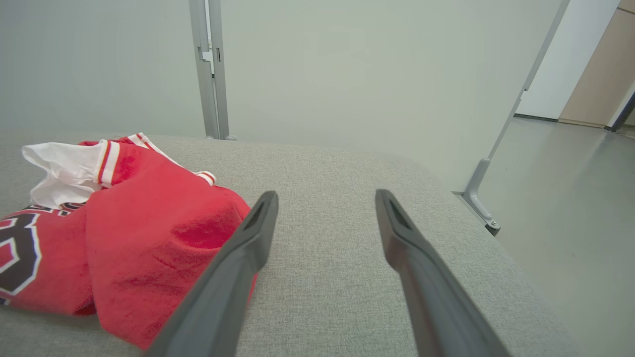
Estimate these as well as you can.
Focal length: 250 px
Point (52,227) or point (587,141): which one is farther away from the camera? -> Comparing point (52,227) with point (587,141), the object at greater depth is point (587,141).
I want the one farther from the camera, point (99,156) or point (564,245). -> Ranking point (99,156) and point (564,245) by depth, the farther comes out as point (564,245).
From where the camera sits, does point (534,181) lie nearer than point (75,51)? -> Nope
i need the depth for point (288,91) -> Relative to the camera, point (288,91) sits at a depth of 757 mm.
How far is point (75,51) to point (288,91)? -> Between point (75,51) and point (288,91), the distance is 604 mm.
